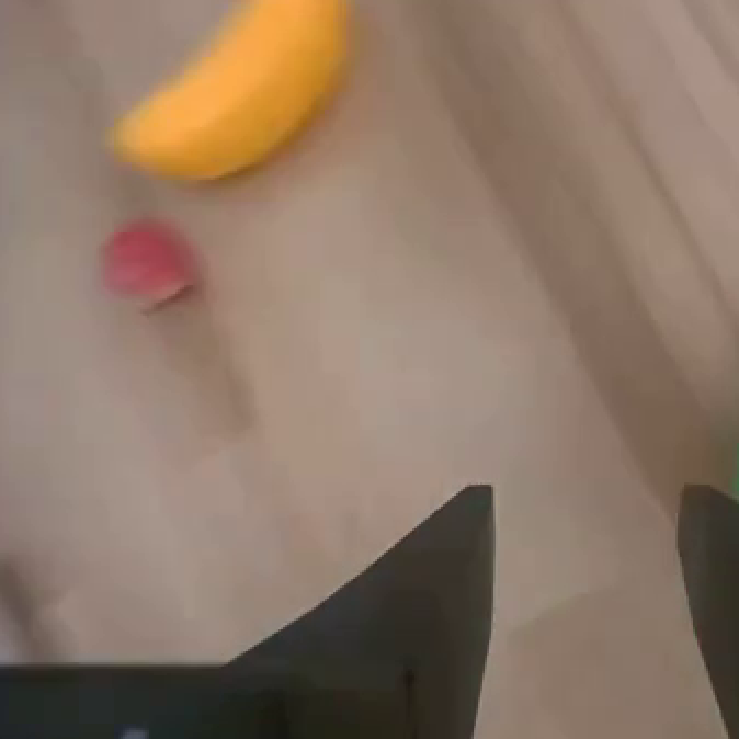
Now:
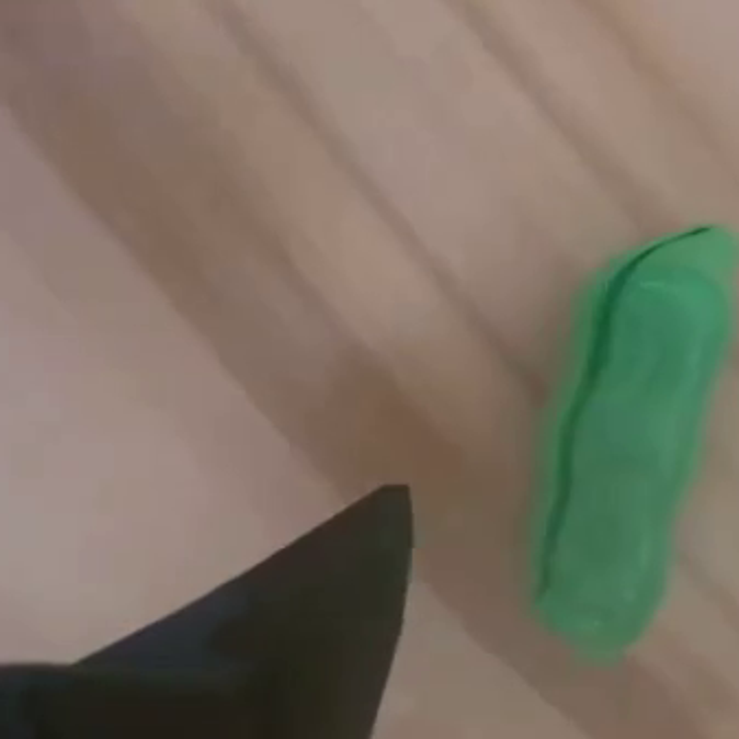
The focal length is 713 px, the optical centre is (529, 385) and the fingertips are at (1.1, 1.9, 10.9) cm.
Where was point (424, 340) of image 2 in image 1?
[691, 323]
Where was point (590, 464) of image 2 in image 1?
out of view
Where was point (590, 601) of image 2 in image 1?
out of view
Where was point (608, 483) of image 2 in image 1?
out of view
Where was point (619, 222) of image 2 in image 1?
out of view
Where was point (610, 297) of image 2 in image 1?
out of view
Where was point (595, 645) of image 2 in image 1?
out of view
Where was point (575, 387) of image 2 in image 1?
out of view
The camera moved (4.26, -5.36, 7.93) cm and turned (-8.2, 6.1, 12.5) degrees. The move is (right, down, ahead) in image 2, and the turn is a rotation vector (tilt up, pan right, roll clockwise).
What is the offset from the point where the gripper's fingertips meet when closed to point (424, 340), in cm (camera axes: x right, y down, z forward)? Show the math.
Same point in image 1: (691, 323)
Lens distortion: small
Without the rotation = (691, 323) rotated by (8.2, -6.1, -12.5) degrees = (588, 195)
Disparity in x = 588 − 424 = 164 px
Pixels from centre = 588 − 529 = 59 px
Depth = (focal length × move right − pixels from centre × move ahead) / disparity = (713 × 4.26 − 59 × 7.93) / 164 = (3037.38 − 467.87) / 164 = 2569.51 / 164 = 15.7 cm
Right of the camera = (x − centre x) × depth / focal length = (424 − 529) × 15.7 / 713 = -2.3 cm
Down from the camera = (y − centre y) × depth / focal length = (340 − 385) × 15.7 / 713 = -1.0 cm
From the fingertips = (right, down, depth) − fingertips = (-2.3, -1.0, 15.7) − (1.1, 1.9, 10.9) = (-3.4, -2.9, 4.8) cm
Is that point where the fingertips would close? no
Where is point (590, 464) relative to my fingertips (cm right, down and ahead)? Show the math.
Same point in image 1: out of view, so can't triangulate
Estimated depth ≈ 13.6 cm
Right of the camera = (x − centre x) × depth / focal length = (590 − 529) × 13.6 / 713 = 1.2 cm
Down from the camera = (y − centre y) × depth / focal length = (464 − 385) × 13.6 / 713 = 1.5 cm
From the fingertips = (right, down, depth) − fingertips = (1.2, 1.5, 13.6) − (1.1, 1.9, 10.9) = (0.1, -0.4, 2.7) cm
Is that point where the fingertips would close? no
